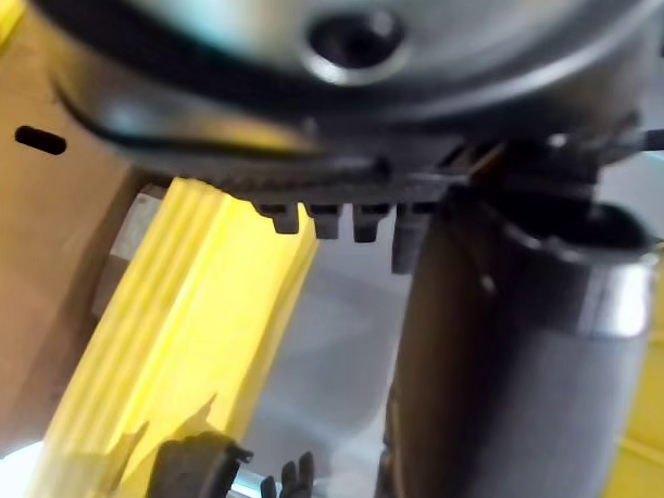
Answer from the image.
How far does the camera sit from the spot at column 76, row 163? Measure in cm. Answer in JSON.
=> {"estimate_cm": 44.0}
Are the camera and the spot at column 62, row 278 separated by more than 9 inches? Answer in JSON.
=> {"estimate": true}
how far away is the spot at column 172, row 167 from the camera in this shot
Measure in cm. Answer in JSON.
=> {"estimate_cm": 6.5}
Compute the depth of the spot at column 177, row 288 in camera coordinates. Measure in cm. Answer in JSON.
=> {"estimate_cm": 22.6}
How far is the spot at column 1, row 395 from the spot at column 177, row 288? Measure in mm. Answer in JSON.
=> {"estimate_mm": 395}
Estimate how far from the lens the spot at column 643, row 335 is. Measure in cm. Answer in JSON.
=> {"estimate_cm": 4.3}
